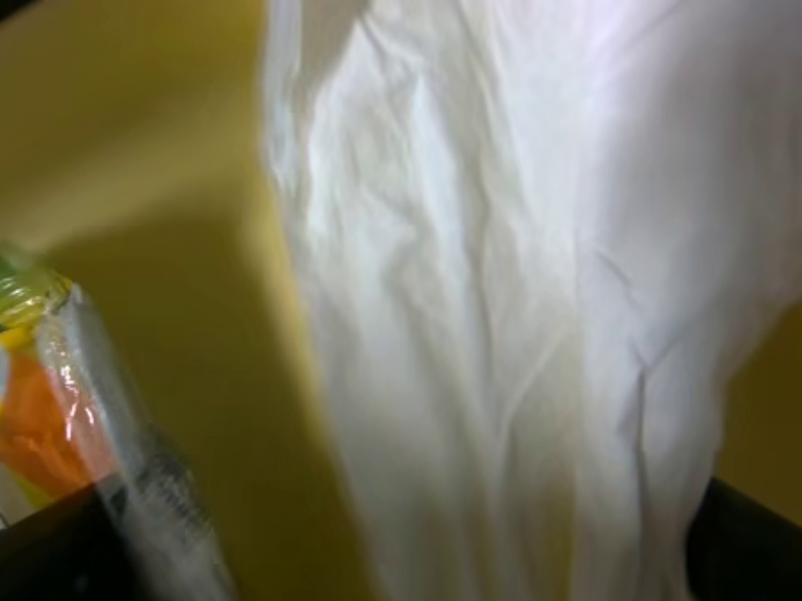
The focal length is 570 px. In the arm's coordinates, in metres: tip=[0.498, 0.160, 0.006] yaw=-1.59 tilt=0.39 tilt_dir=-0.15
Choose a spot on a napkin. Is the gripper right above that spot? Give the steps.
Napkin: pixel (554, 302)
Where the gripper would land: (402, 506)
Error right in the picture ≈ 0.026 m
Error up in the picture ≈ 0.038 m
Picture right, in the arm's axes = (cos(yaw), sin(yaw)) = (cos(-1.59), sin(-1.59)) = (-0.019, -1.000)
Picture up, in the arm's axes = (-sin(yaw), cos(yaw)) = (1.000, -0.019)
Move = error right · picture right + error up · picture up = 0.026 · (-0.019, -1.000) + 0.038 · (1.000, -0.019) = (0.038, -0.027) m
New position = tip + move = (0.498, 0.160) + (0.038, -0.027) = (0.536, 0.133) m
Distance to move = √(0.038² + (-0.027)²) = 0.047 m
Lined up (within 0.02 m)? 0.047 ≥ 0.02, so no
